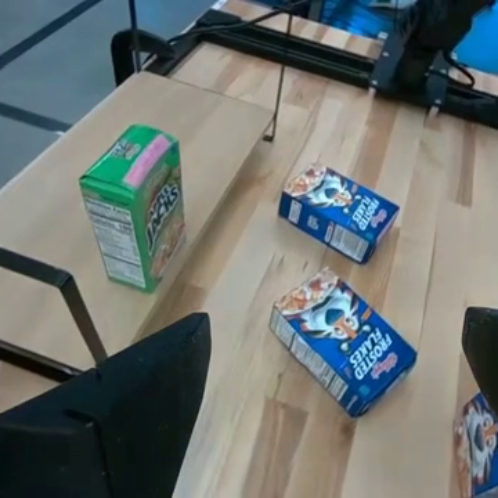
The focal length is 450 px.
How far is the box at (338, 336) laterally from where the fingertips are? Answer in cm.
The sideways correction needed to align the end effector with the box at (338, 336) is 2.9 centimetres to the right.
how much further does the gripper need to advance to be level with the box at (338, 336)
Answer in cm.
Looking down the gripper's axis, the fingertips are behind the box at (338, 336) by 25.7 centimetres.
